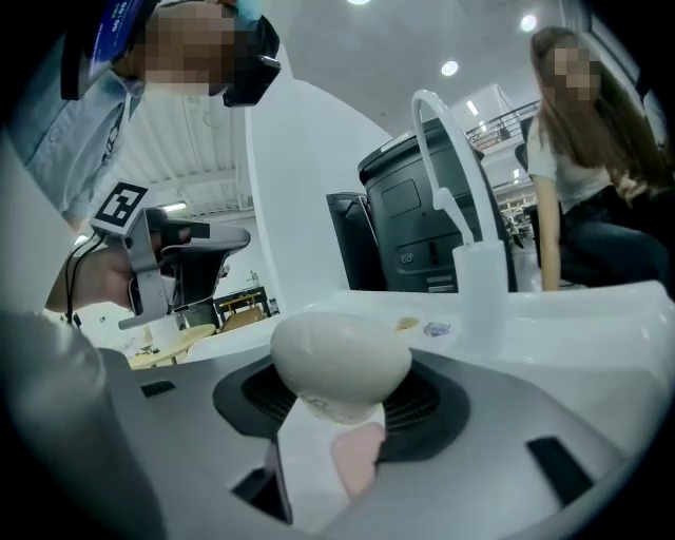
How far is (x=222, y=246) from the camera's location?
167 mm

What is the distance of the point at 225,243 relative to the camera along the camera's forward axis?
16.9 cm

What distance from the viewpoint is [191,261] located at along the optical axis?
159 mm

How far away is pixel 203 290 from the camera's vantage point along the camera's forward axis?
17.5cm

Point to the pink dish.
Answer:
[357,460]
